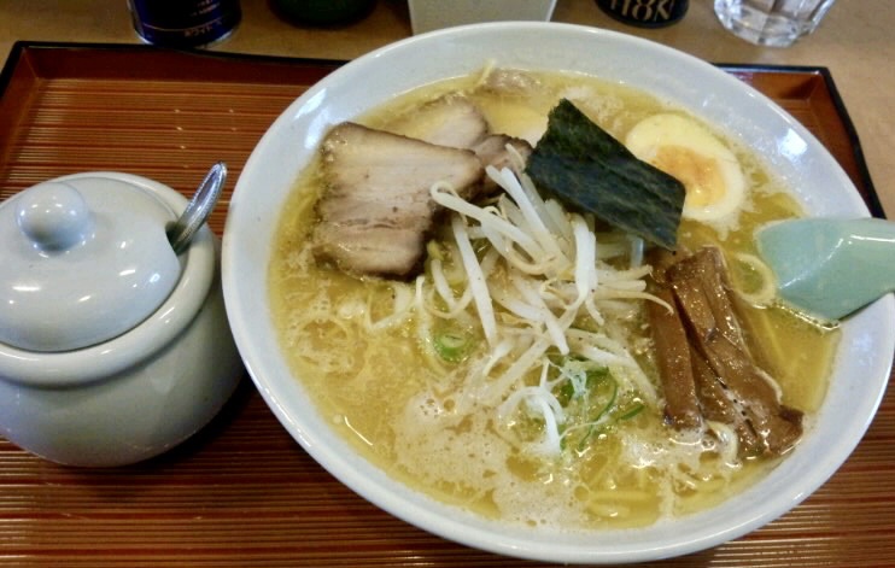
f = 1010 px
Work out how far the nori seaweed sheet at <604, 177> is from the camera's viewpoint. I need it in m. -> 0.365 m
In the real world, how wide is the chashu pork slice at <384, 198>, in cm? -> 5.9 cm
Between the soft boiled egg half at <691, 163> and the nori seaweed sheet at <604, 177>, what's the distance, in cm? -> 6.1 cm
